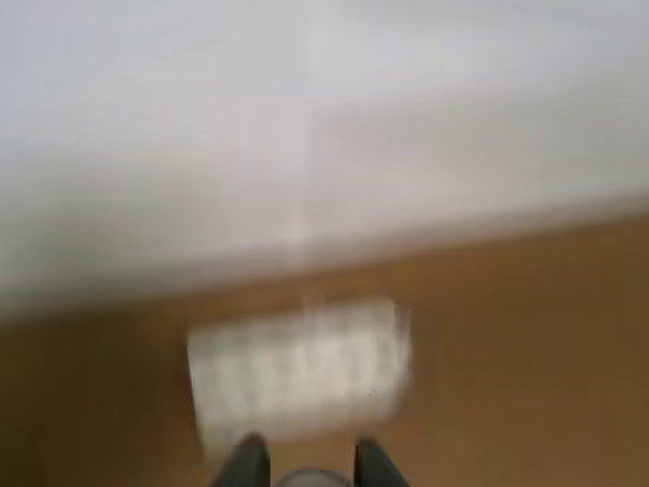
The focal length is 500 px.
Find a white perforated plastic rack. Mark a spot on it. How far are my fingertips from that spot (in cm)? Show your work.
Where the fingertips would meet: pixel (311, 464), depth ~ 9.7 cm
White perforated plastic rack: pixel (297, 373), depth ~ 41.1 cm
Ahead = object depth - fingertip depth = 41.1 - 9.7 = 31.4 cm
Right of the fingertips ~ -1.1 cm
Down from the fingertips ~ 4.1 cm
Straight-line distance = sqrt(ahead**2 + right**2 + down**2) = sqrt(31.4**2 + (-1.1)**2 + 4.1**2) = 31.7 cm
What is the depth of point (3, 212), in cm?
41.0
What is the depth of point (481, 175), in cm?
52.9
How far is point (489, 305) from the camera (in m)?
0.58
